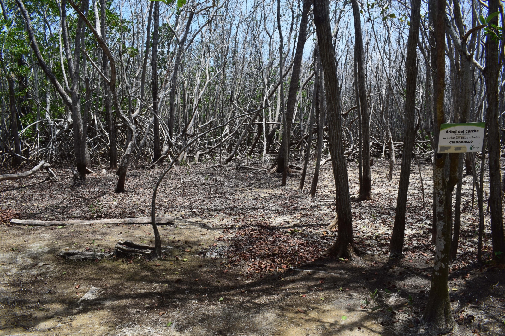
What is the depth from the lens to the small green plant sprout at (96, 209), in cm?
603.9
